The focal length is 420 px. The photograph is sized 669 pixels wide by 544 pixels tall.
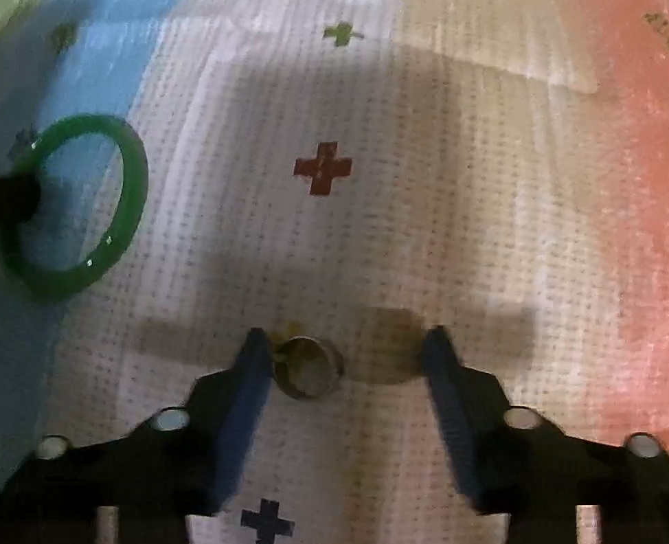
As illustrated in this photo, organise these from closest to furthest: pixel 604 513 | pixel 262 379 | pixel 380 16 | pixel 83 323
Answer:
pixel 604 513 < pixel 262 379 < pixel 83 323 < pixel 380 16

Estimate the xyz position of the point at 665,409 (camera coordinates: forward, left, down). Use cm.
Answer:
(12.3, -12.9, 5.8)

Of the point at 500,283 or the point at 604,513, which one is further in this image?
the point at 500,283

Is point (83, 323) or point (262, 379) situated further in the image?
point (83, 323)

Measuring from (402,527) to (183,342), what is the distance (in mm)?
90

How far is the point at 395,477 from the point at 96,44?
21.4 cm

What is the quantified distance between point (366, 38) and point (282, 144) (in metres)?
0.059

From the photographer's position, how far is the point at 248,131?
0.464ft

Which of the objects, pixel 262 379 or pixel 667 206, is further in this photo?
pixel 667 206

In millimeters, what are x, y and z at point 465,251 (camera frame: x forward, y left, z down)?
(133, -42, -6)

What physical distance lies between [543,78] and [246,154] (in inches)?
4.96

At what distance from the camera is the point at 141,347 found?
0.125 metres

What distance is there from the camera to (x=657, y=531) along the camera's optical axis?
4.4cm

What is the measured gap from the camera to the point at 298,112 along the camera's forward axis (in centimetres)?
14.3

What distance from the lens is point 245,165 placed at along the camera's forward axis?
0.139m

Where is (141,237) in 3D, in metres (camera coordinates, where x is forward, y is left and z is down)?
(0.133, 0.066, -0.011)

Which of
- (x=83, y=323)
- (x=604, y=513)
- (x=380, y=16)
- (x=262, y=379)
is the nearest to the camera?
(x=604, y=513)

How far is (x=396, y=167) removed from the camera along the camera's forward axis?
138mm

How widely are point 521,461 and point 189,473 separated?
0.061 m

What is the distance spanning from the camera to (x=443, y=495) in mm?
116

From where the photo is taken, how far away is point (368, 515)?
0.374 feet

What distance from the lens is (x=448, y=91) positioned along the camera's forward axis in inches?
5.74

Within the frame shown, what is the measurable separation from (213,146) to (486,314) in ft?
0.356
